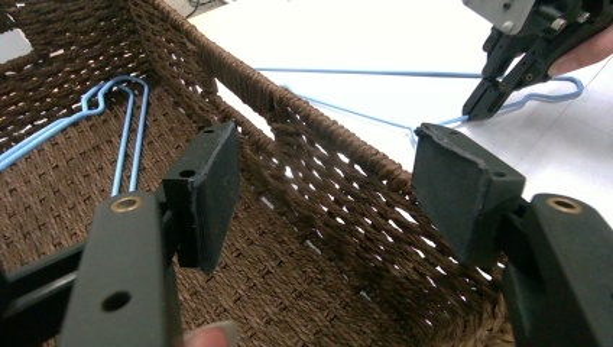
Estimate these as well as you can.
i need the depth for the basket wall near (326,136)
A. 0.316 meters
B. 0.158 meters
B
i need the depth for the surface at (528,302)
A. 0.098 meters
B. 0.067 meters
B
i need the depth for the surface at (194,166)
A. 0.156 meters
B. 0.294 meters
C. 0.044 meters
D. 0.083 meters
D
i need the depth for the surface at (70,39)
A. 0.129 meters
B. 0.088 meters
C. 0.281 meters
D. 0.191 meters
C
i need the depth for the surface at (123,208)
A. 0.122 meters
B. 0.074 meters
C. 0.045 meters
B
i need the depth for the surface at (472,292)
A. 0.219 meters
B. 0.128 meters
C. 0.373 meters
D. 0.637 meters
B
